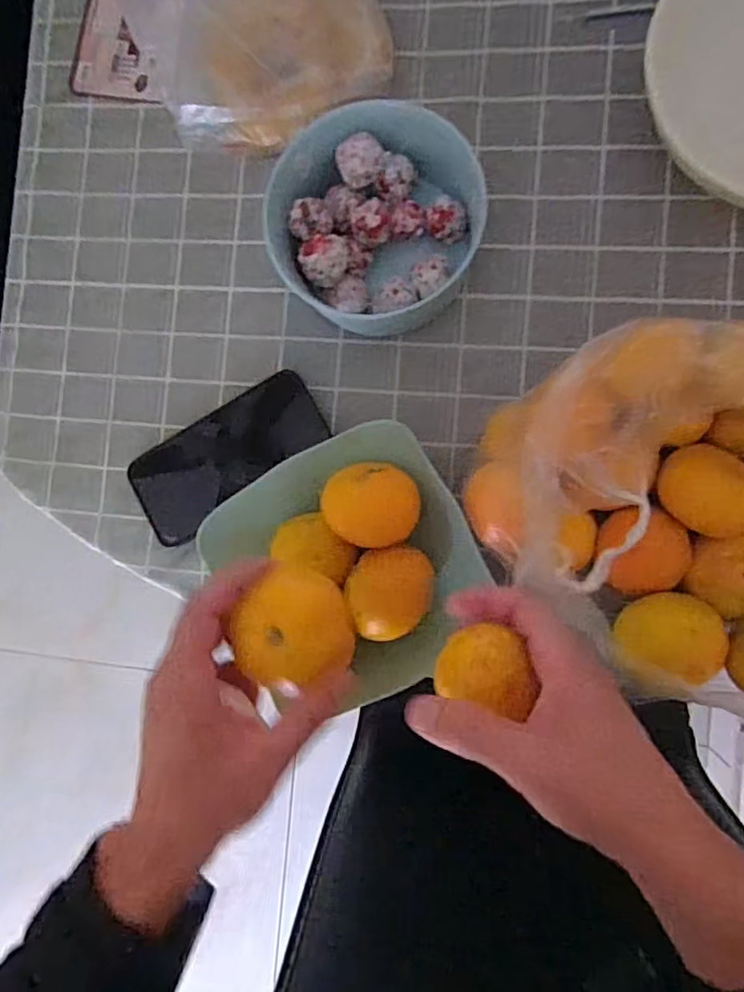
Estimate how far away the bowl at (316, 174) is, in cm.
44.7
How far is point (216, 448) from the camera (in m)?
0.488
